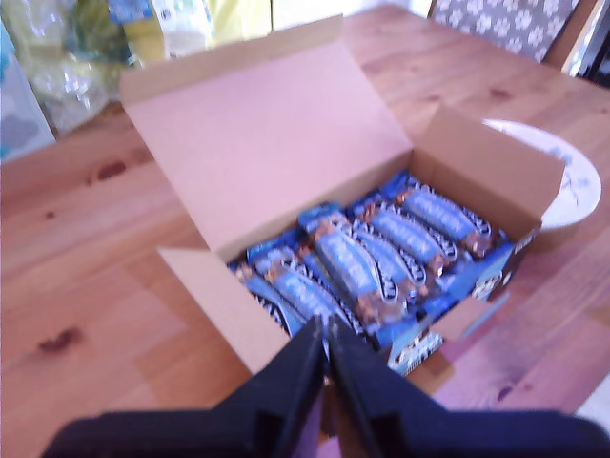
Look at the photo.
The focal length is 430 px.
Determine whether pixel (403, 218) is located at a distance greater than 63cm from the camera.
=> No.
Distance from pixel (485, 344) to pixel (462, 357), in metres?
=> 0.026m.
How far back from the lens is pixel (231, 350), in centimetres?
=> 37.4cm.
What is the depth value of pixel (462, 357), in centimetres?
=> 37.2cm.
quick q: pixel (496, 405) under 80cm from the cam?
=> Yes.
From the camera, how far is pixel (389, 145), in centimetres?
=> 42.1cm.
